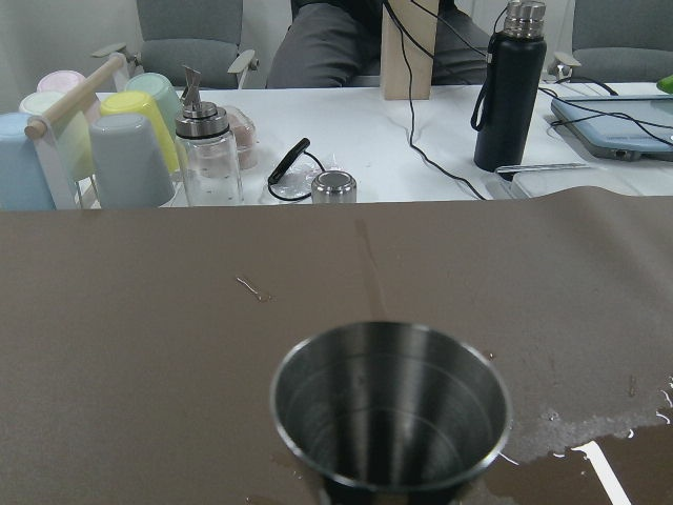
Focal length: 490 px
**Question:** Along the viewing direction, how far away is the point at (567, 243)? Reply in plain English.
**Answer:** Looking through the camera, the point at (567, 243) is about 15.7 inches away.

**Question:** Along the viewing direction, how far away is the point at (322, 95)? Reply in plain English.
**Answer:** Looking through the camera, the point at (322, 95) is about 40.6 inches away.

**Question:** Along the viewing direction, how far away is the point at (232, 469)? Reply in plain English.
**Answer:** Looking through the camera, the point at (232, 469) is about 9.5 inches away.

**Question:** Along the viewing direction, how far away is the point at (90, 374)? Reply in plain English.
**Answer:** Looking through the camera, the point at (90, 374) is about 11.5 inches away.

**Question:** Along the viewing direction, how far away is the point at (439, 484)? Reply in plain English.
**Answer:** Looking through the camera, the point at (439, 484) is about 6.0 inches away.

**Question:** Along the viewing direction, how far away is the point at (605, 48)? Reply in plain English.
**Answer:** Looking through the camera, the point at (605, 48) is about 71.7 inches away.

